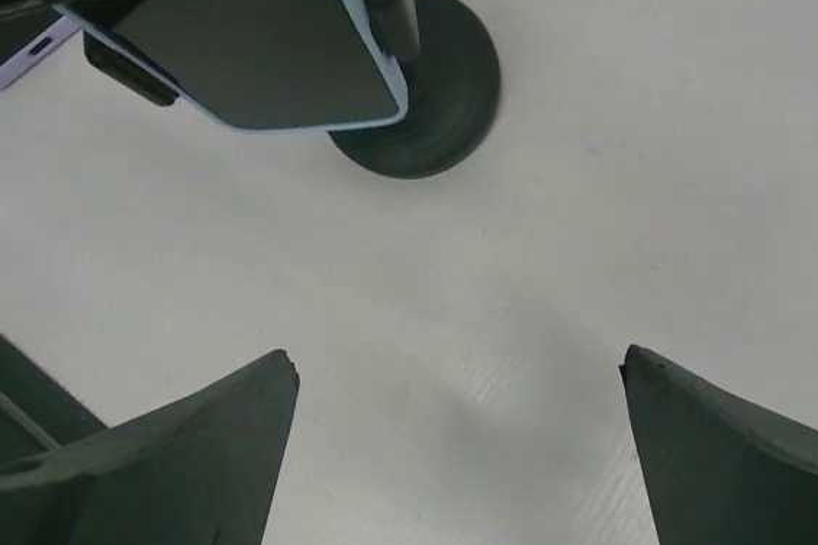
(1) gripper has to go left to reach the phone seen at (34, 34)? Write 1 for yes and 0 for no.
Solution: 1
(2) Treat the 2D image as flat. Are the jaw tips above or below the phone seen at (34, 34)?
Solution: The jaw tips appear below the phone seen at (34, 34) in the 2D image.
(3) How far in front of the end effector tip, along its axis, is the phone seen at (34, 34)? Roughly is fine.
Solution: 31 cm more.
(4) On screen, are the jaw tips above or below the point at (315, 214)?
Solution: The jaw tips appear below the point at (315, 214) in the picture.
